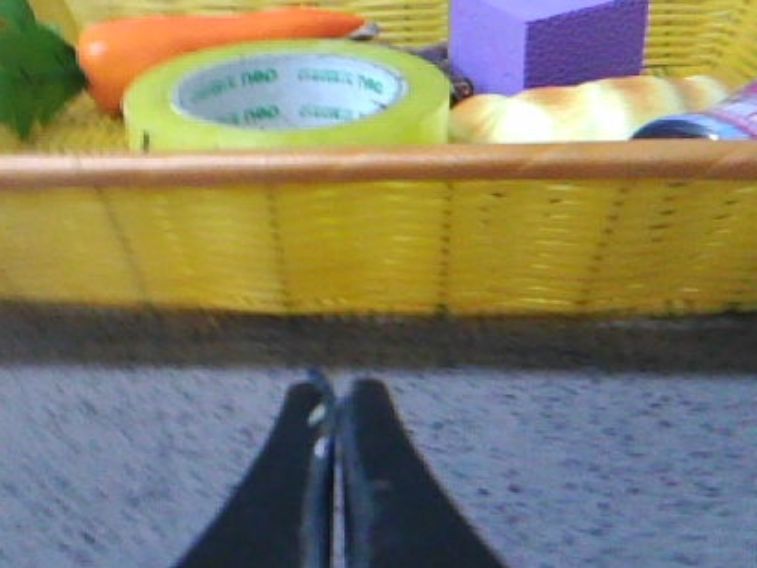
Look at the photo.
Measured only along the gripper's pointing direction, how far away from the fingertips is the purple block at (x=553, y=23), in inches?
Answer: 10.3 in
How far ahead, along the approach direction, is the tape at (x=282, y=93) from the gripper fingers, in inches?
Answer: 9.6 in
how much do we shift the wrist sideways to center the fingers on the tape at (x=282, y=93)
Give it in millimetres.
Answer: 18 mm left
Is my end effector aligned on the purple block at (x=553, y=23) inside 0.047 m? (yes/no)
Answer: No
